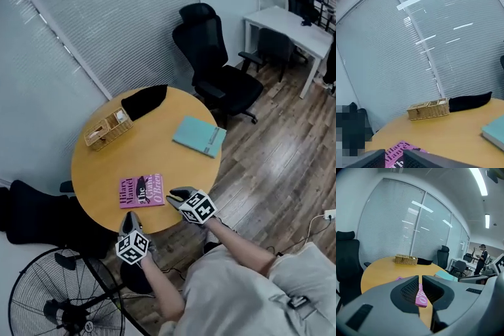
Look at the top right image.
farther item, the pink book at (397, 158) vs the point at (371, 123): The point at (371, 123)
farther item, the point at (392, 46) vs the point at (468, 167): The point at (392, 46)
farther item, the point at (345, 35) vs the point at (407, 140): The point at (345, 35)
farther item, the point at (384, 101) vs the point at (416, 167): The point at (384, 101)
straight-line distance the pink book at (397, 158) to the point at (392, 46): 39.4 inches
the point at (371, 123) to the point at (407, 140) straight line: 36.8 inches
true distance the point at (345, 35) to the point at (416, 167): 62.5 inches
